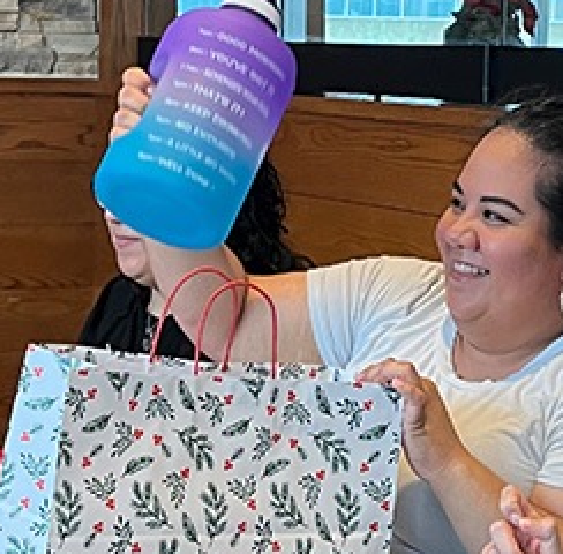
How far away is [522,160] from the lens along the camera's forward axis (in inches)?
89.2

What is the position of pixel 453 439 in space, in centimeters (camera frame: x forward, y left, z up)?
(197, -17, -16)

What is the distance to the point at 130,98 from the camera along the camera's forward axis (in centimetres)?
201

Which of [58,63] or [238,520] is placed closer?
[238,520]

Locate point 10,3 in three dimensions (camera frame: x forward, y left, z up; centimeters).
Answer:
(445, 61, 62)

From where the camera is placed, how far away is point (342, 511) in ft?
5.98

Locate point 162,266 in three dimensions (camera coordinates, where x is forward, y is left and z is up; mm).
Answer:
(2300, 139, 12)

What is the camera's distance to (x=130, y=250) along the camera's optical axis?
2396 millimetres

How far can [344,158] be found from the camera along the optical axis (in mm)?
3787

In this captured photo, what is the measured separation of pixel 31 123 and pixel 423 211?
1.33m

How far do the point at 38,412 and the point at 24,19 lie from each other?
2857mm

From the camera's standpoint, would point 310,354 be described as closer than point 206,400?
No

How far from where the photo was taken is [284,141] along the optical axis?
402 cm

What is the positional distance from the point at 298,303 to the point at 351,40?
1524mm

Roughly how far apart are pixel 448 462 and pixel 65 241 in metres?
2.75

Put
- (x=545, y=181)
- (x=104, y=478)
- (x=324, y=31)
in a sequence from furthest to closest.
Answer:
(x=324, y=31), (x=545, y=181), (x=104, y=478)

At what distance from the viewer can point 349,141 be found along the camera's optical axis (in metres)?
3.77

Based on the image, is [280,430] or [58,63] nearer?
[280,430]

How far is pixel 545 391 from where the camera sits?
2.18m

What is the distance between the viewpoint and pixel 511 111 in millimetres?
2357

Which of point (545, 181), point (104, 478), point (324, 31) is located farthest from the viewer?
point (324, 31)

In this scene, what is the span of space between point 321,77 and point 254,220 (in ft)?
3.55

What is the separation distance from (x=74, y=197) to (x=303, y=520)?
286 cm
